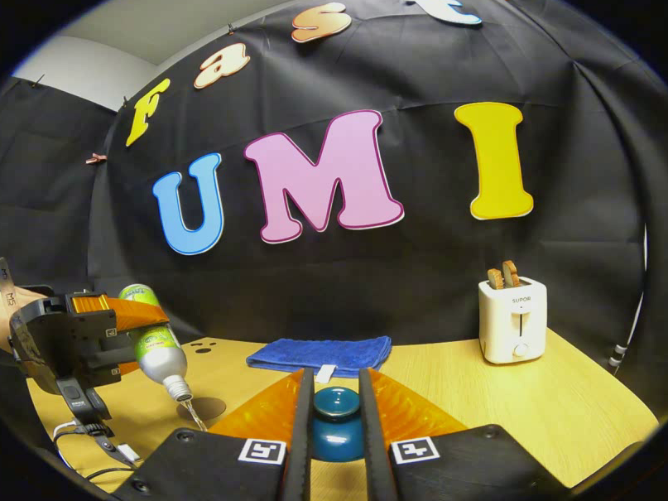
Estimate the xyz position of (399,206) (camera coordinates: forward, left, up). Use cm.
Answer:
(59.6, -15.2, 11.6)

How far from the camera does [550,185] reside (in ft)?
1.476

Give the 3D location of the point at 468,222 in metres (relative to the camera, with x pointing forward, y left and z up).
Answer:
(0.548, -0.306, 0.075)

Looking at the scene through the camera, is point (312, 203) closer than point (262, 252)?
Yes

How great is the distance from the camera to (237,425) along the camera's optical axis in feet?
0.244

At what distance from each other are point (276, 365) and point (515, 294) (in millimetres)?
578

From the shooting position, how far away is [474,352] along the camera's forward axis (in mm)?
496

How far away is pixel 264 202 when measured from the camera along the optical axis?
0.706 m

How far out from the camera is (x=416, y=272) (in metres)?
0.612

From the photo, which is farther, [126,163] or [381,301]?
[126,163]

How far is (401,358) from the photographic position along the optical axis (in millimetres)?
573

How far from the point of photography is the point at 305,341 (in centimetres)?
74.1

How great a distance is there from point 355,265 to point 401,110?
464 millimetres

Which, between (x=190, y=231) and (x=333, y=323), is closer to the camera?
(x=333, y=323)

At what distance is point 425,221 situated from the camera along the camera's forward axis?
0.583 m

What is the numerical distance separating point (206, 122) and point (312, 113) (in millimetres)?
404

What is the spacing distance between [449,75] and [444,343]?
79.4 cm
